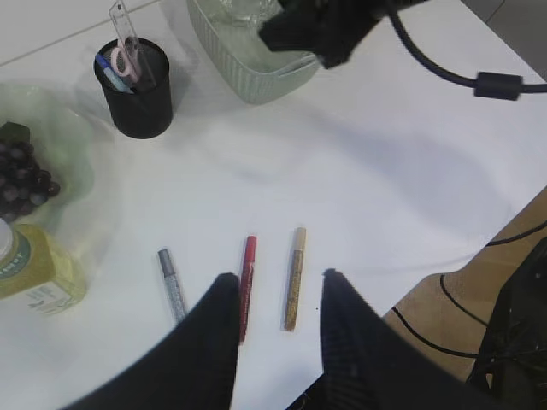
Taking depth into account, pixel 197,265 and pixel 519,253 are one hundred forty-one centimetres apart.
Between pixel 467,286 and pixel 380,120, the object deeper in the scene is pixel 467,286.
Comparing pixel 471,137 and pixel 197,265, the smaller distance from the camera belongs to pixel 197,265.
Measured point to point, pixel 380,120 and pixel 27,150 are forty-nine centimetres apart.
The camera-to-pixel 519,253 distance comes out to one hundred fifty-three centimetres.
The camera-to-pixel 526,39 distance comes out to one hundred twenty-six centimetres.
